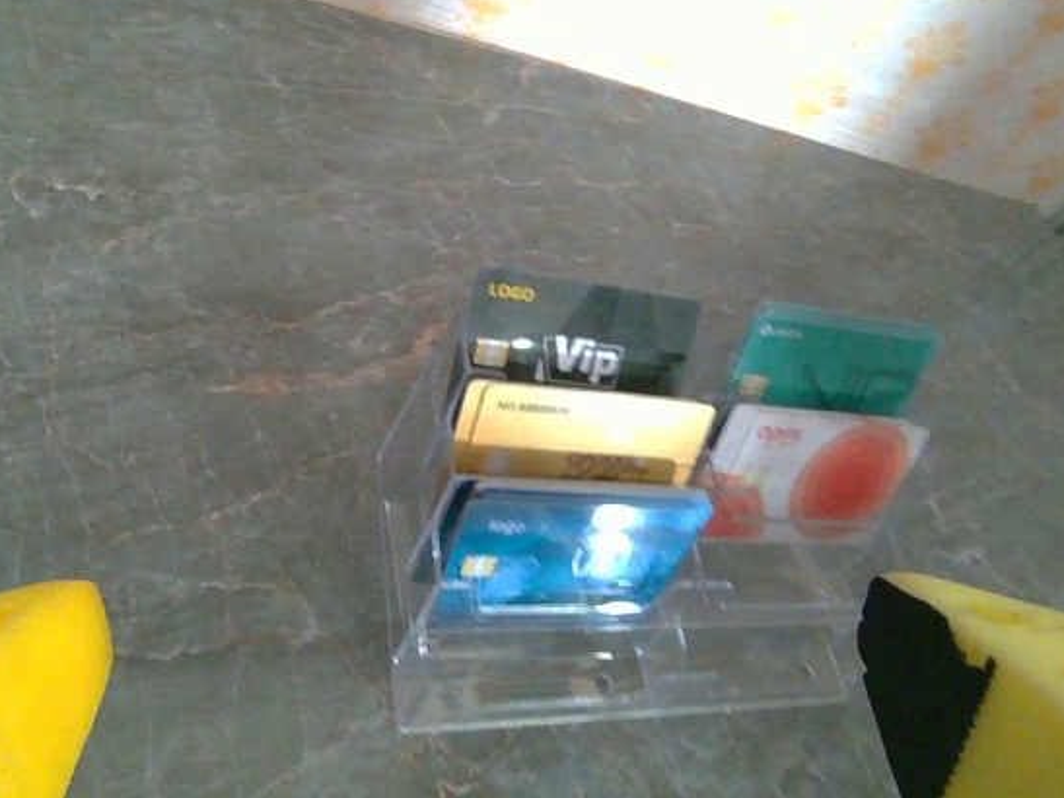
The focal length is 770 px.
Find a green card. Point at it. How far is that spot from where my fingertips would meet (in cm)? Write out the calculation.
Where the fingertips would meet: pixel (478, 618), depth ≈ 9.4 cm
Green card: pixel (829, 357), depth ≈ 27.9 cm
Forward = object depth - fingertip depth = 27.9 - 9.4 = 18.5 cm
Right of the fingertips ≈ 13.1 cm
Down from the fingertips ≈ -2.7 cm
Distance = √(forward² + right² + down²) = √(18.5² + 13.1² + (-2.7)²) = 22.8 cm
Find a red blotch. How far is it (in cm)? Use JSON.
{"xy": [817, 473], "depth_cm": 28.5}
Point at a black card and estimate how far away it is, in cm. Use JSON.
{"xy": [584, 337], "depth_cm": 25.3}
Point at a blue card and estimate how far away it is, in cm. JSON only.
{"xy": [572, 549], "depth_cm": 24.8}
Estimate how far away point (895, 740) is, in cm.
8.6
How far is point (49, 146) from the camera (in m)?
0.35
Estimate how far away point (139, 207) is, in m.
0.35
